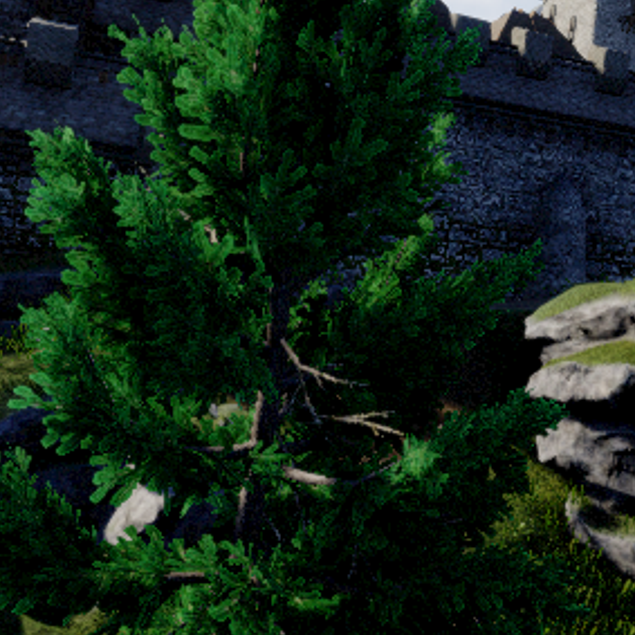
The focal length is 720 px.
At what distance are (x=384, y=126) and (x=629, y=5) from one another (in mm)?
72196

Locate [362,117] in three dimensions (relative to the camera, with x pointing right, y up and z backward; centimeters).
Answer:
(28, 120, -421)

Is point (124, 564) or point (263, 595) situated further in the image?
point (124, 564)

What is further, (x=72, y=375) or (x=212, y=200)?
(x=212, y=200)

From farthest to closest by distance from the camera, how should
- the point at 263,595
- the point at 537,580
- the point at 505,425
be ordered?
the point at 263,595
the point at 537,580
the point at 505,425

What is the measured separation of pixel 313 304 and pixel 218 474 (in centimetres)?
180

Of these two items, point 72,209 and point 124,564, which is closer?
point 72,209

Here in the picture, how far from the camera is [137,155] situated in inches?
941

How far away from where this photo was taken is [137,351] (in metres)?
4.22

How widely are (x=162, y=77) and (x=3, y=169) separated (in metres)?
20.9

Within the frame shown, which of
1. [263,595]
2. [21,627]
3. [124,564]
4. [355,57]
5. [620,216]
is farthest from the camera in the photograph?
[620,216]

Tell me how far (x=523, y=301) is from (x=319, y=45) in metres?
21.5

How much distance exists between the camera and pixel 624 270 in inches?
1294

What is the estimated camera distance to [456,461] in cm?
387

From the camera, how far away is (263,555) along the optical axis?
5.05m

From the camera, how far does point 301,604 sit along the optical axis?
450 centimetres

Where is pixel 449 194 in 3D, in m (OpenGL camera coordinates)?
(5.78, 5.38, -30.34)

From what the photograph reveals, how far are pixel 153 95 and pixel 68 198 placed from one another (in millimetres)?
1164

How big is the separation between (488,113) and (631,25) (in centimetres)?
4406

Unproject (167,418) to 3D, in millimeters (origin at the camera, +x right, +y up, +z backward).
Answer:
(-900, -602, -4492)

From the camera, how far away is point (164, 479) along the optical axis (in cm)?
410

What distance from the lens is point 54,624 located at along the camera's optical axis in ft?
39.6

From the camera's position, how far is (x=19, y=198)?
2363cm
